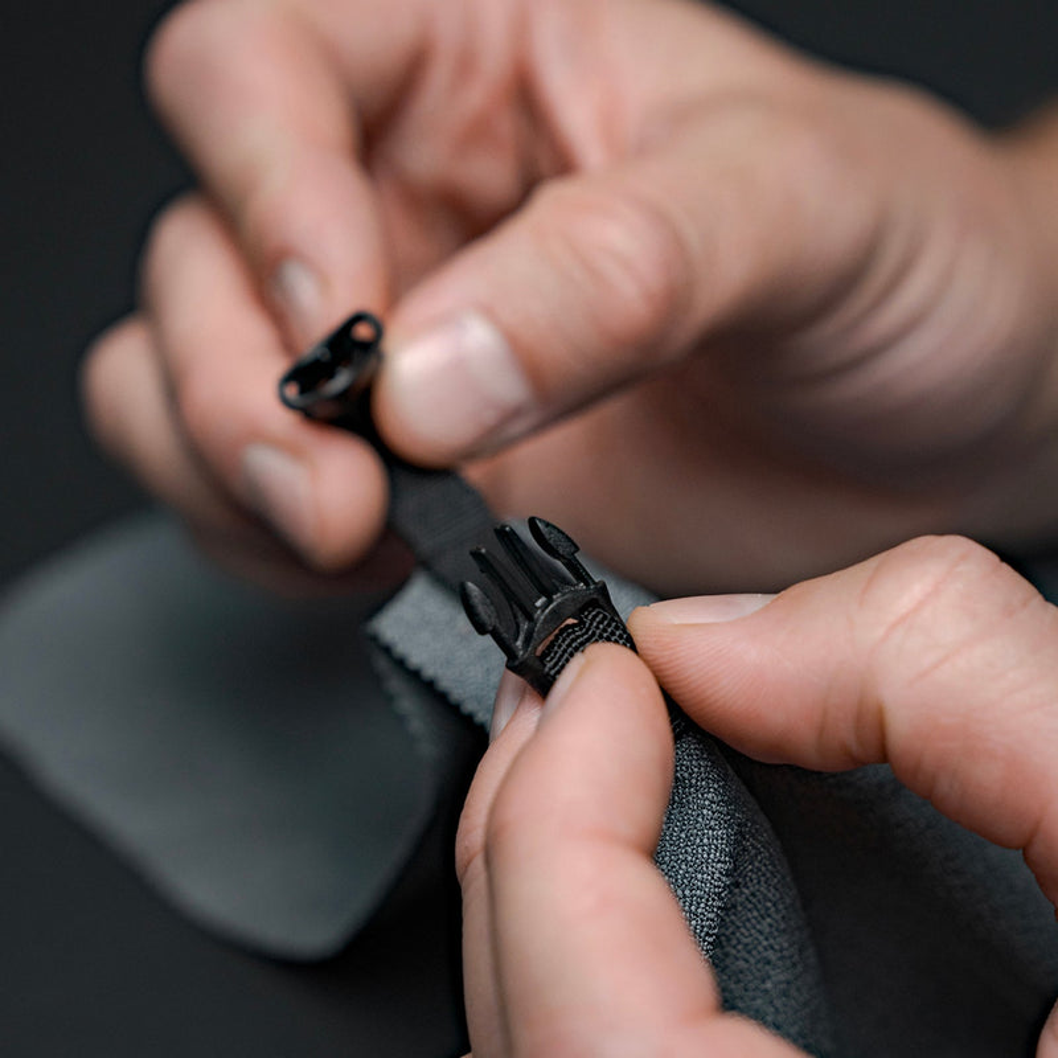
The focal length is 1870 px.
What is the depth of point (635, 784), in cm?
20.1
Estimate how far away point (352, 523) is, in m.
0.315
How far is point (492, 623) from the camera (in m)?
0.209
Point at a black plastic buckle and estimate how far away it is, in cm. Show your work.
Location: (540, 603)
Endpoints: (493, 530), (579, 651)
Size in the image = sqrt((579 - 493)^2 + (651 - 530)^2) = 148 px
True size ≈ 1.7 cm
Depth = focal length * true size / size in the image = 1870 * 1.7 / 148 = 21.5 cm
